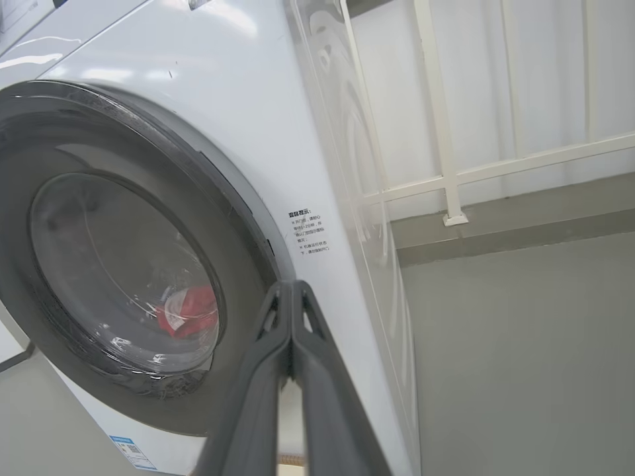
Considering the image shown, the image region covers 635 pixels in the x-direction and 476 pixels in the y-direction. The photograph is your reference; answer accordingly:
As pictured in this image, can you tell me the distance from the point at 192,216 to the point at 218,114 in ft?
0.32

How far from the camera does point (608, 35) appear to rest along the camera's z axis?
893 mm

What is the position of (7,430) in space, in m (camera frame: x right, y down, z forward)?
(-0.979, 0.614, 0.878)

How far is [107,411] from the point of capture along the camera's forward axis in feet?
1.81

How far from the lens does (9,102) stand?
11.06 inches

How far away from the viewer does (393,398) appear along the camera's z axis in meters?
0.40

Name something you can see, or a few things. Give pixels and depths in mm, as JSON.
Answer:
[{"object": "white railing", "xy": [454, 172], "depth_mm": 1085}]

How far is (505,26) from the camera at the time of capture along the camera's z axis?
3.035 ft

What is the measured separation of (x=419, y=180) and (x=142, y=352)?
96.9 cm

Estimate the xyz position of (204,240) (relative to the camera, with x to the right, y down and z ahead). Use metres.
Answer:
(-0.114, 0.003, 0.312)

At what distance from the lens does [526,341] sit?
0.73 metres

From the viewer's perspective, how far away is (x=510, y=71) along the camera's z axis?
96.5 cm

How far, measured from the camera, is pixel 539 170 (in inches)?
44.52

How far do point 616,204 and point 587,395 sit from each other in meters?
0.64

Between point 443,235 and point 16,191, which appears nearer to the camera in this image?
point 16,191

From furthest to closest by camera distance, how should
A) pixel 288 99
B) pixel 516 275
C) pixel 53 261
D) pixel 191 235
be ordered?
1. pixel 516 275
2. pixel 53 261
3. pixel 191 235
4. pixel 288 99

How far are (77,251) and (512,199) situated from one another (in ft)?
4.13
